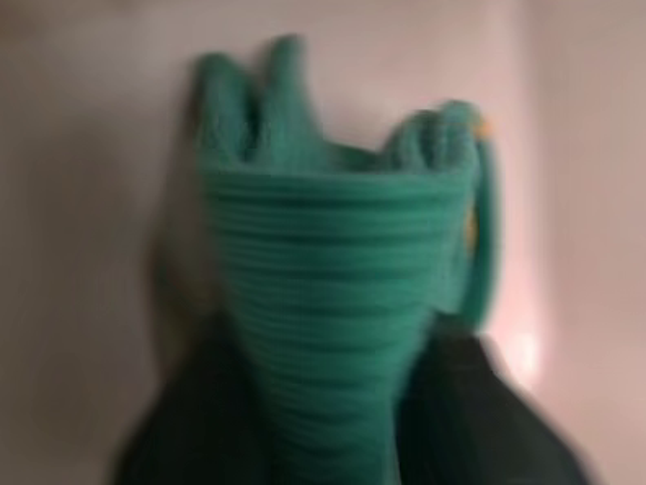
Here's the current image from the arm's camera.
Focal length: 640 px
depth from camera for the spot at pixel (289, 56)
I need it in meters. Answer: 0.101m
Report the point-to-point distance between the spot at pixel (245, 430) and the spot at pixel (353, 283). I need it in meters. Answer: 0.017m
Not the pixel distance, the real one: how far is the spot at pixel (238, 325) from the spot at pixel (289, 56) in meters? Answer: 0.051m
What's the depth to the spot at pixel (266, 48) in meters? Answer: 0.101m
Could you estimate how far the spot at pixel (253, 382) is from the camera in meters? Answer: 0.066m
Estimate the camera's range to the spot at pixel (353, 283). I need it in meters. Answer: 0.063m
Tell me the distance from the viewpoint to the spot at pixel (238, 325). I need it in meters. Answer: 0.069m
